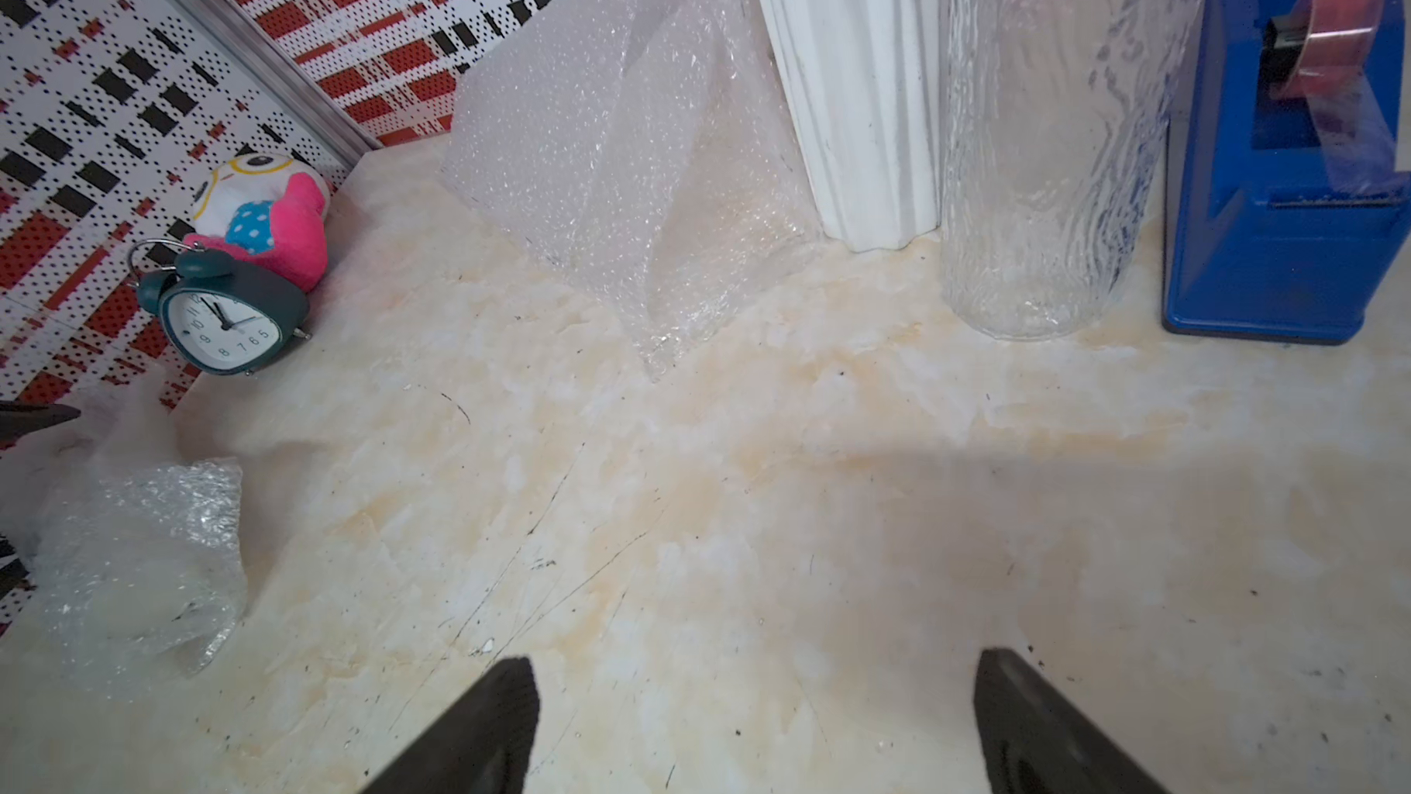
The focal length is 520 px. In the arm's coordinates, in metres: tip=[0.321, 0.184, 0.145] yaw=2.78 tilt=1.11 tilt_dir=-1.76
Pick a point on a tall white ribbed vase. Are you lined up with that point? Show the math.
Tall white ribbed vase: pixel (851, 91)
Spot straight below the gripper: (864, 752)
Error right in the image ~ 0.040 m (measured in the arm's xy plane; from this camera angle, the point appears left of the landing spot)
Error up in the image ~ 0.229 m
Image right, in the arm's axes = (cos(yaw), sin(yaw)) = (cos(2.78), sin(2.78)) = (-0.935, 0.354)
Image up, in the arm's axes = (-sin(yaw), cos(yaw)) = (-0.354, -0.935)
Move = error right * image right + error up * image up = 0.040 * (-0.935, 0.354) + 0.229 * (-0.354, -0.935) = (-0.118, -0.200) m
Goal = tip + move = (0.321, 0.184) + (-0.118, -0.200) = (0.203, -0.016) m
Distance to move = sqrt((-0.118)**2 + (-0.200)**2) = 0.232 m
Lined up (within 0.02 m)? 0.232 >= 0.02, so no
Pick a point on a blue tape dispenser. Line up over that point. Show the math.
Blue tape dispenser: pixel (1288, 186)
Spot straight below the gripper: (864, 752)
Error right in the image ~ 0.176 m
Error up in the image ~ 0.148 m
Image right, in the arm's axes = (cos(yaw), sin(yaw)) = (cos(2.78), sin(2.78)) = (-0.935, 0.354)
Image up, in the arm's axes = (-sin(yaw), cos(yaw)) = (-0.354, -0.935)
Move = error right * image right + error up * image up = 0.176 * (-0.935, 0.354) + 0.148 * (-0.354, -0.935) = (-0.217, -0.076) m
Goal = tip + move = (0.321, 0.184) + (-0.217, -0.076) = (0.104, 0.108) m
Distance to move = sqrt((-0.217)**2 + (-0.076)**2) = 0.230 m
Lined up before moving (within 0.02 m)? 0.230 >= 0.02, so no
